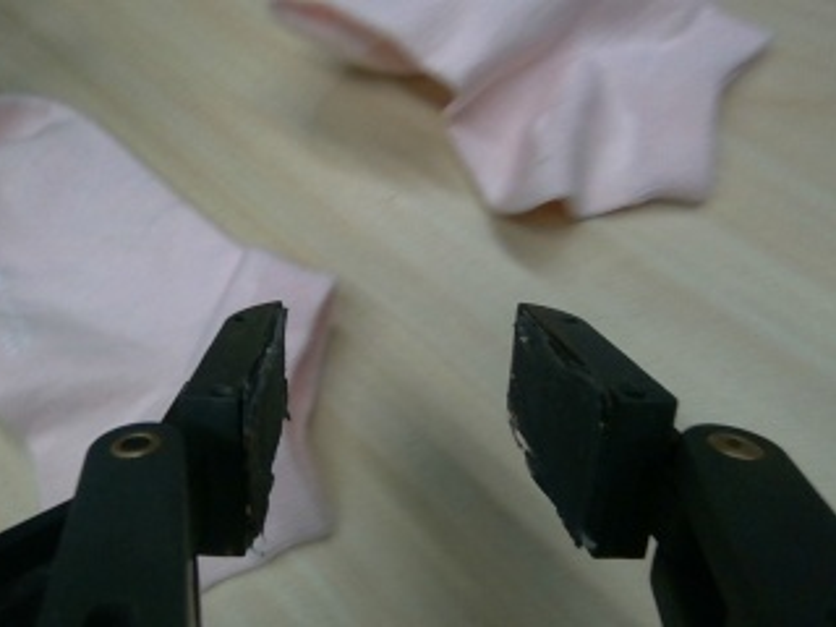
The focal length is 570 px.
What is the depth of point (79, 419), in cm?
15.4
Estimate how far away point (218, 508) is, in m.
0.07
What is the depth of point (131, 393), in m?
0.15
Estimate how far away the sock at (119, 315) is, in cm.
16.3
